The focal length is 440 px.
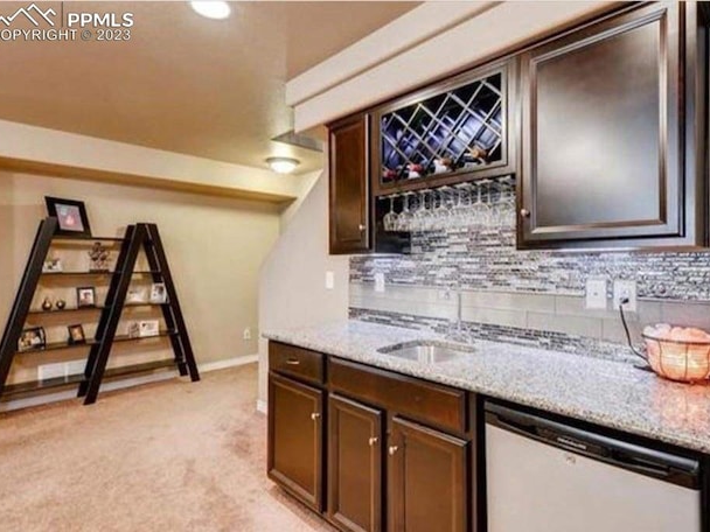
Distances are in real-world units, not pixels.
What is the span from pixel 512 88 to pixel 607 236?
0.72 meters

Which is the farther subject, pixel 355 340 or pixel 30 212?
pixel 30 212

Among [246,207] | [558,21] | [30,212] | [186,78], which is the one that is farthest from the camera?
[246,207]

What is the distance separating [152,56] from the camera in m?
2.48

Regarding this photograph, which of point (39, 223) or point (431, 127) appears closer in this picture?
point (431, 127)

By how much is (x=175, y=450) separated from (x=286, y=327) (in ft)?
3.77

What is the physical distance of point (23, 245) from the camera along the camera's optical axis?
13.2 feet

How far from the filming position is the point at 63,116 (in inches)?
133

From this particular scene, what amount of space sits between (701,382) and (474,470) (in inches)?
31.7

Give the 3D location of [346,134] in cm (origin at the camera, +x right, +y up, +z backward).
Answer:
(-5, 77, -255)

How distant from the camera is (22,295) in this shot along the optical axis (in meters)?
3.78

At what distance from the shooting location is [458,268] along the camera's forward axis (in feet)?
7.64

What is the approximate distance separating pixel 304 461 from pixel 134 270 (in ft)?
11.1

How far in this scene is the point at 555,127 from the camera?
1.64m

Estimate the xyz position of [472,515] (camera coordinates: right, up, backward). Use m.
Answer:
(0.41, -0.87, -1.51)

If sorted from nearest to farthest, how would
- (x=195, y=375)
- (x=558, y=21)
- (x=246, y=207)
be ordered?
(x=558, y=21)
(x=195, y=375)
(x=246, y=207)

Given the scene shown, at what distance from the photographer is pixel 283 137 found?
393cm

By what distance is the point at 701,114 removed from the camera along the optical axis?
1386 mm

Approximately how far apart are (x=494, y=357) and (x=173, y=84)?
2.56 metres

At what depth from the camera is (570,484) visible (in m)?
1.27

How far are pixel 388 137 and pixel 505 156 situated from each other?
0.73 m

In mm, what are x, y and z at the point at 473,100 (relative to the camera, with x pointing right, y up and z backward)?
(543, 756, -1995)

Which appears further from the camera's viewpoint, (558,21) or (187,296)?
(187,296)
